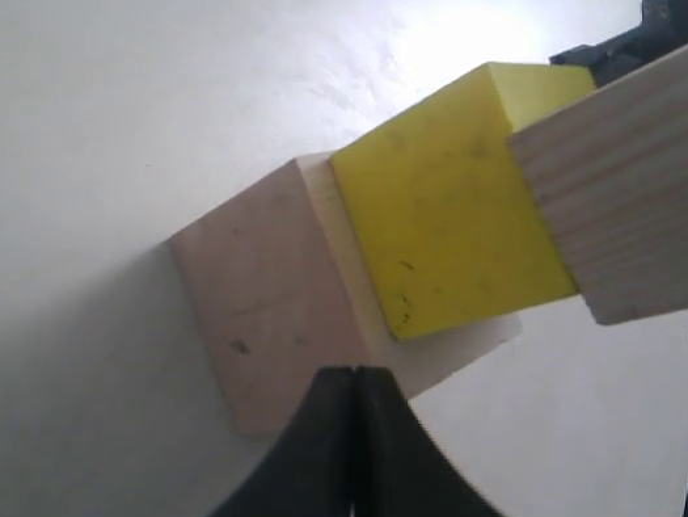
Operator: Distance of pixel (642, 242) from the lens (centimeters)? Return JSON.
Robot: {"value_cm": 13.7}
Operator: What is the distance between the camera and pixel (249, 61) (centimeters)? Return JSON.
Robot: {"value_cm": 29.6}
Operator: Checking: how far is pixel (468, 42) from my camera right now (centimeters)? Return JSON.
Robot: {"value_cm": 44.3}
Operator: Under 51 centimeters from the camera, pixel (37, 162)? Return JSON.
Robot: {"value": true}
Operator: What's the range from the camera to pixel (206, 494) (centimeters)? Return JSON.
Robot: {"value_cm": 22.2}
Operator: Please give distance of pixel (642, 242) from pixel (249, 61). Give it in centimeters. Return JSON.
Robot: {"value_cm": 21.0}
